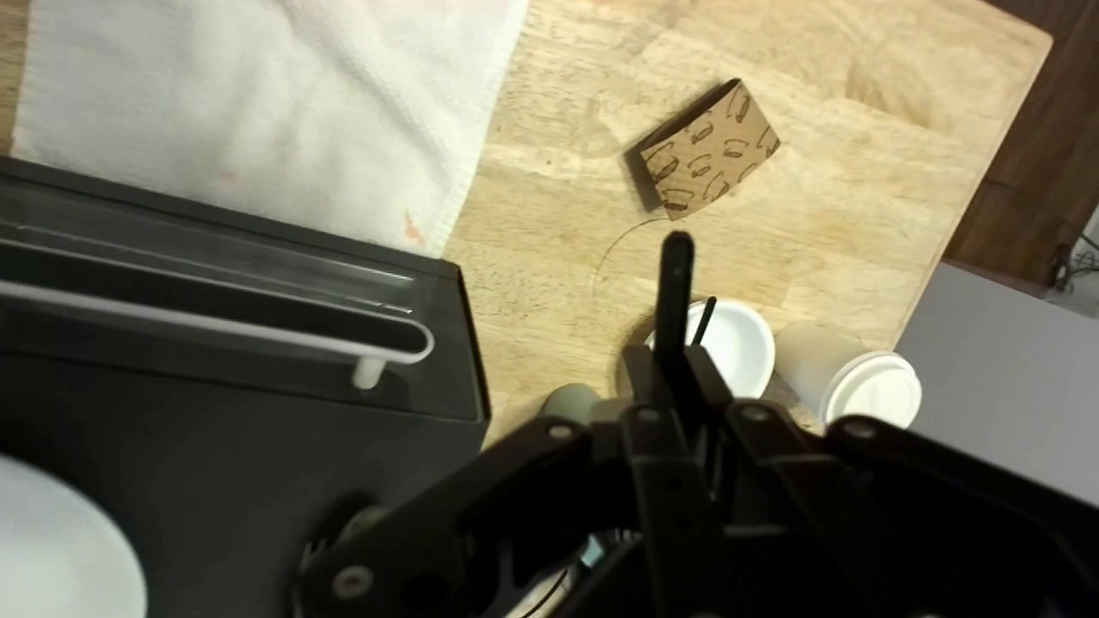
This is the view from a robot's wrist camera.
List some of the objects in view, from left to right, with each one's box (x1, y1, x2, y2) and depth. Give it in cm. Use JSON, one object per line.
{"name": "white plate", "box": [0, 455, 147, 618], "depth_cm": 27.8}
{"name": "black toaster oven", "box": [0, 159, 489, 618], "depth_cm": 28.1}
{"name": "white cloth towel", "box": [12, 0, 526, 256], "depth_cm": 44.1}
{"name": "brown cardboard cup sleeve", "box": [633, 80, 780, 220], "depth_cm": 47.6}
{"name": "white bowl", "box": [685, 300, 775, 397], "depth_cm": 58.8}
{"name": "white paper cup", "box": [775, 323, 922, 427], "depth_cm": 52.5}

